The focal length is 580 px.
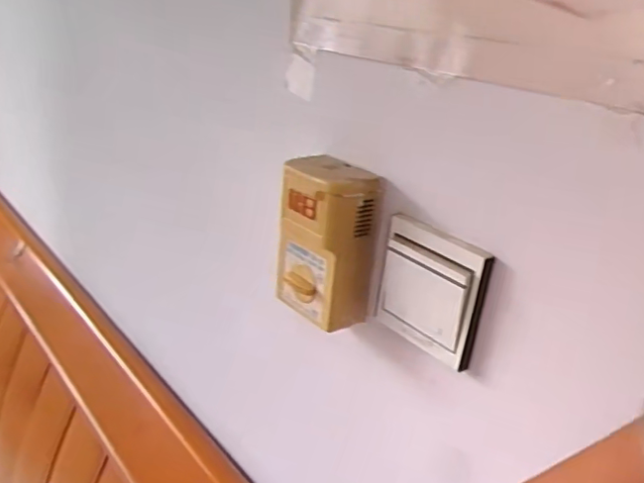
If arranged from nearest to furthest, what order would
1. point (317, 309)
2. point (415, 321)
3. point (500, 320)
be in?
1. point (500, 320)
2. point (415, 321)
3. point (317, 309)

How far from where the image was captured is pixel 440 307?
0.402 meters

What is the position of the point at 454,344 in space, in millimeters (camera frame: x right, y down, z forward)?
(92, 72, 406)

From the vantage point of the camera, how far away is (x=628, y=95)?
299 millimetres

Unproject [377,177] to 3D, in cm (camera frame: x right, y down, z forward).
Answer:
(4.2, -4.8, 43.5)

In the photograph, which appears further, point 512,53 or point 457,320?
point 457,320

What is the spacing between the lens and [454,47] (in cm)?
37.3

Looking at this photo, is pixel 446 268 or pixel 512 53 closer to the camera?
pixel 512 53

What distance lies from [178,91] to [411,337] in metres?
1.152

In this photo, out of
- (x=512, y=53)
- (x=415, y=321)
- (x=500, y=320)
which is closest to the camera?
(x=512, y=53)

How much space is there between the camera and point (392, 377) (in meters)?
0.895

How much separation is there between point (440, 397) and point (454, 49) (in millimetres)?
623

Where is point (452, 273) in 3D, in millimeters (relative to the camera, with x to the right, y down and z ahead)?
(87, 22, 389)

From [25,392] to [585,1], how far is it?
3.669 ft

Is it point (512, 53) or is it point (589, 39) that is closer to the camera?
point (589, 39)

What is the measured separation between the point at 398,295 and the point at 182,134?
116.8 cm

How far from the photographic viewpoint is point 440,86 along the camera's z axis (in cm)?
38.9

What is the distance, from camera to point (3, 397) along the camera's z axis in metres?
1.138

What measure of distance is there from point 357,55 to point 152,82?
3.473ft

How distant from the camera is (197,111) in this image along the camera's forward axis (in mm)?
1462

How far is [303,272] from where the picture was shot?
1.539 ft

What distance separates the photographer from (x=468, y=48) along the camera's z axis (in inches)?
14.48

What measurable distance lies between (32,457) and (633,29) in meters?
1.139
